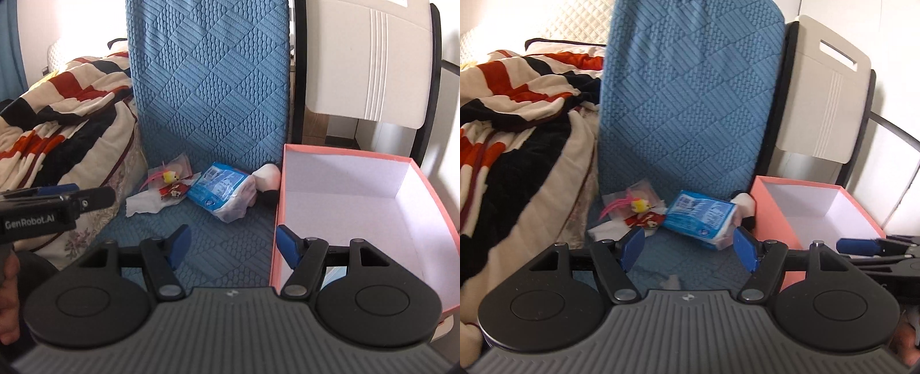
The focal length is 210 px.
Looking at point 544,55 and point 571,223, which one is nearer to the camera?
point 571,223

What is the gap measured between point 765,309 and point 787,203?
51.8cm

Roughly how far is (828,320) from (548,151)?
37.9 centimetres

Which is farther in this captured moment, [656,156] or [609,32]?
[656,156]

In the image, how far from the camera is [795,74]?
1.281 ft

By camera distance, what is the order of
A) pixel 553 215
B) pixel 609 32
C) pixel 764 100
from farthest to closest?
pixel 764 100
pixel 609 32
pixel 553 215

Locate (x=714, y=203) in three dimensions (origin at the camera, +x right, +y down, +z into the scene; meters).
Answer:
(0.049, 0.044, 0.424)

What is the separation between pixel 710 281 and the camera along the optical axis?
13.65 inches

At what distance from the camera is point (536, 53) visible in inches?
30.08

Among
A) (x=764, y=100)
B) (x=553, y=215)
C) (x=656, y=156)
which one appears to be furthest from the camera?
(x=656, y=156)

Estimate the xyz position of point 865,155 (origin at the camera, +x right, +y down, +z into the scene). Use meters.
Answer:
(0.626, -0.093, 0.573)

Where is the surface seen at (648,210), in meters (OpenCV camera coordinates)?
(-0.084, 0.059, 0.432)

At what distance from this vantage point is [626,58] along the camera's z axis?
35.6 centimetres

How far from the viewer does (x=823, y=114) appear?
0.441 meters

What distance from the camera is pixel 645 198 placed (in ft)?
1.504

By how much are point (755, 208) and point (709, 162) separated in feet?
0.468

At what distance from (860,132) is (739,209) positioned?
45.3 centimetres

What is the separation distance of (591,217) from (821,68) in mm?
622

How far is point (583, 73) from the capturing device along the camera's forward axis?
1.914ft

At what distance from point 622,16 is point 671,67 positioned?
0.151 metres

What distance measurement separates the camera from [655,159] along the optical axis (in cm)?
46.4

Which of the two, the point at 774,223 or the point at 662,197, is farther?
the point at 662,197

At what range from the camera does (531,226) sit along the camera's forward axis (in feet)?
0.688
